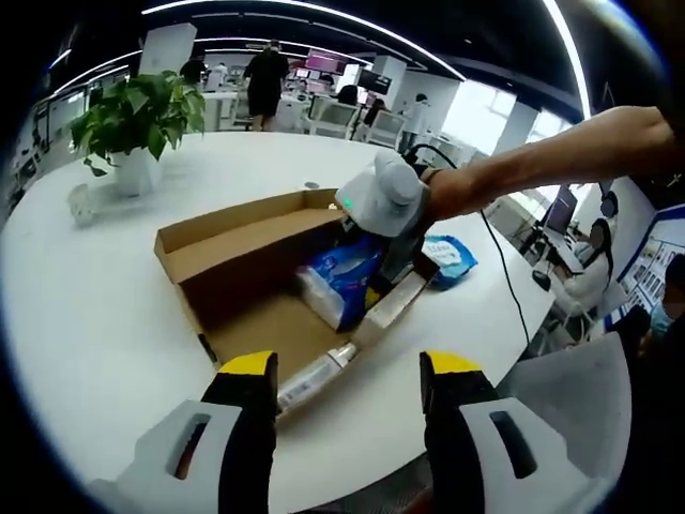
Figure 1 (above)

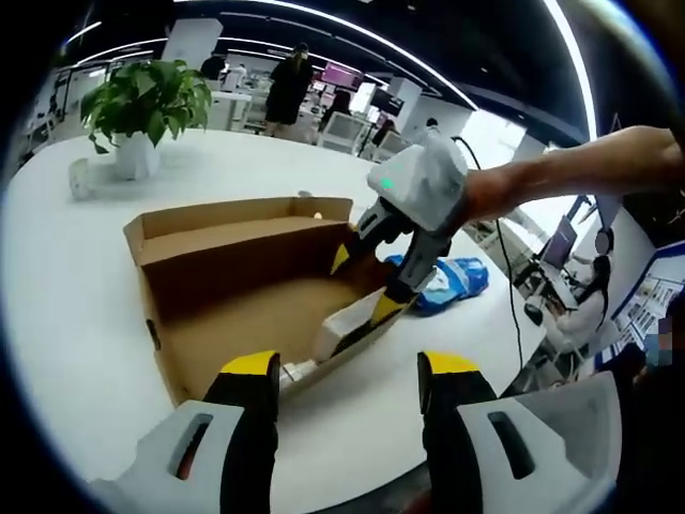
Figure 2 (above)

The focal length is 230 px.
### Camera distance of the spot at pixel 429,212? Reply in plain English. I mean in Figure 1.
Along the camera's viewing axis, the spot at pixel 429,212 is 9.0 inches out.

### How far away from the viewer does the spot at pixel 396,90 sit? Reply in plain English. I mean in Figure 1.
The estimated depth of the spot at pixel 396,90 from the camera is 215.5 inches.

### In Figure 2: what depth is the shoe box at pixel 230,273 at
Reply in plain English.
The shoe box at pixel 230,273 appears at a camera distance of 9.4 inches.

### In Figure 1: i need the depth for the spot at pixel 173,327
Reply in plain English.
The camera is separated from the spot at pixel 173,327 by 8.2 inches.

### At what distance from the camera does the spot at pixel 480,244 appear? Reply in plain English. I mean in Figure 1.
The spot at pixel 480,244 appears at a camera distance of 24.3 inches.

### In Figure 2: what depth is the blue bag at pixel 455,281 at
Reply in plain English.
The distance from the camera to the blue bag at pixel 455,281 is 17.6 inches.

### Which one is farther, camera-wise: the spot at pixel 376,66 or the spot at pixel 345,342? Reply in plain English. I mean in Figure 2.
Of the spot at pixel 376,66 and the spot at pixel 345,342, the one farther from the camera is the spot at pixel 376,66.

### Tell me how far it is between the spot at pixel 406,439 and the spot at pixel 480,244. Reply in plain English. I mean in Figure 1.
The actual distance between the spot at pixel 406,439 and the spot at pixel 480,244 is close to 23.4 inches.

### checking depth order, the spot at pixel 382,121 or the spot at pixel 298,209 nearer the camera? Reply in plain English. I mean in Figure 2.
Between the spot at pixel 382,121 and the spot at pixel 298,209, the lens is nearest to the spot at pixel 298,209.

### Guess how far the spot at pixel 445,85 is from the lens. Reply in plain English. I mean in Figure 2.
The spot at pixel 445,85 sits 155.5 inches from the camera.

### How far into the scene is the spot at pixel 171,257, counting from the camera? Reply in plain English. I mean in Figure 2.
In camera coordinates, the spot at pixel 171,257 has a depth of 6.6 inches.

